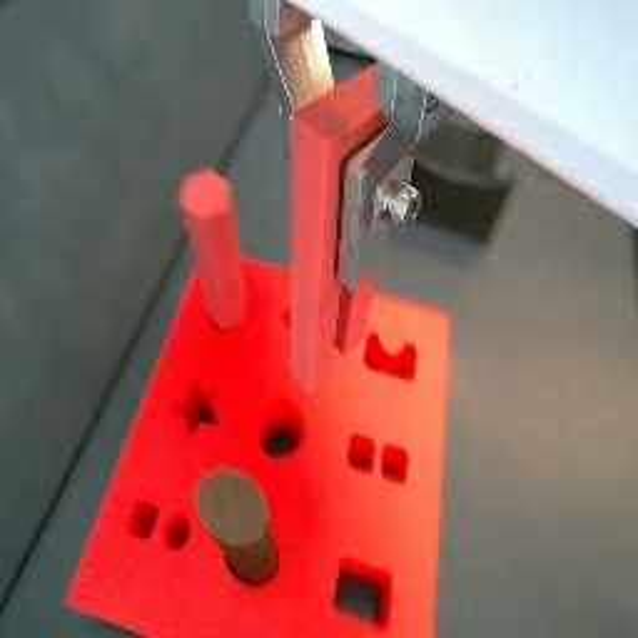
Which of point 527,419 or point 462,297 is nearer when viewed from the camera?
point 527,419

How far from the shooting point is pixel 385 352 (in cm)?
32.8

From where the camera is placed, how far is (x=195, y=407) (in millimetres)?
326

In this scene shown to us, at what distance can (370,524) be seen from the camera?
26.8 cm

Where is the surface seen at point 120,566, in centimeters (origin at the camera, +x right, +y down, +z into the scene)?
(-12.5, 12.1, 25.4)

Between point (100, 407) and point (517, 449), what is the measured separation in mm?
374

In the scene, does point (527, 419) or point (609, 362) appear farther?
point (609, 362)

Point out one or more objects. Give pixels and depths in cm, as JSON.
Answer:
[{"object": "thin red bar", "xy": [320, 250], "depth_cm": 12.9}, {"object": "dark cylinder", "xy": [238, 524], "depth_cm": 17.2}, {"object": "red peg", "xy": [213, 245], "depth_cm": 26.6}, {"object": "red board", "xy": [412, 474], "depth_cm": 28.3}]

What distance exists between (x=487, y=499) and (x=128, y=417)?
0.317m

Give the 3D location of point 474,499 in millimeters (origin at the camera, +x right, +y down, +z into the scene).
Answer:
(137, 112, 326)

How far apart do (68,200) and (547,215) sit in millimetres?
516

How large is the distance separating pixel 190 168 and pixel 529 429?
40.6 centimetres

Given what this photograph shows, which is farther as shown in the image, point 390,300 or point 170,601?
point 390,300

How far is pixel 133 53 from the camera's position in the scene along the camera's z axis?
40.7 centimetres

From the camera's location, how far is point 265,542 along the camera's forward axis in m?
0.184

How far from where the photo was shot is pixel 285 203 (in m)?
0.465

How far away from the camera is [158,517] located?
0.280 metres

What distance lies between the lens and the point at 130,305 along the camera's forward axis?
379mm
